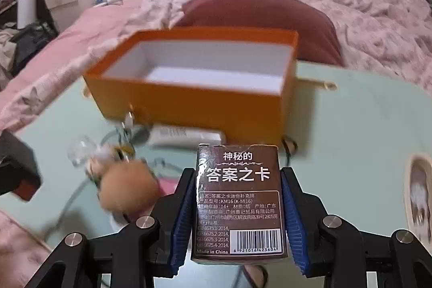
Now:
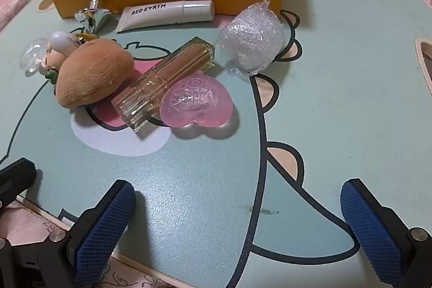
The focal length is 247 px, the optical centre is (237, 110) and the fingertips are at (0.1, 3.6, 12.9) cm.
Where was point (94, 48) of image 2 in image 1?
[128, 174]
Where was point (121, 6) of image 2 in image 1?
[151, 121]
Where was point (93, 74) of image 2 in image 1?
[127, 195]
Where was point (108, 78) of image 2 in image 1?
[138, 201]
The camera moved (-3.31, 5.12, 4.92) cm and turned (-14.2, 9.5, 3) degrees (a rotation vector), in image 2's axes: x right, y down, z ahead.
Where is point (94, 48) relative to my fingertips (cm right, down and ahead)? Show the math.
Match in image 1: (128, 174)
Lens distortion: too large to triangulate
Depth ≈ 13.0 cm
Right of the camera ≈ -8.8 cm
Down from the camera ≈ -3.9 cm
Offset = (right, down, depth) - fingertips = (-8.8, -3.9, 13.0) - (0.1, 3.6, 12.9) = (-8.9, -7.5, 0.1) cm
Between the fingers? no
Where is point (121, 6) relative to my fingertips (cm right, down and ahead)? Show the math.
Match in image 1: (151, 121)
Lens distortion: too large to triangulate
Depth ≈ 19.5 cm
Right of the camera ≈ -10.7 cm
Down from the camera ≈ -9.6 cm
Offset = (right, down, depth) - fingertips = (-10.7, -9.6, 19.5) - (0.1, 3.6, 12.9) = (-10.8, -13.2, 6.6) cm
Between the fingers? no
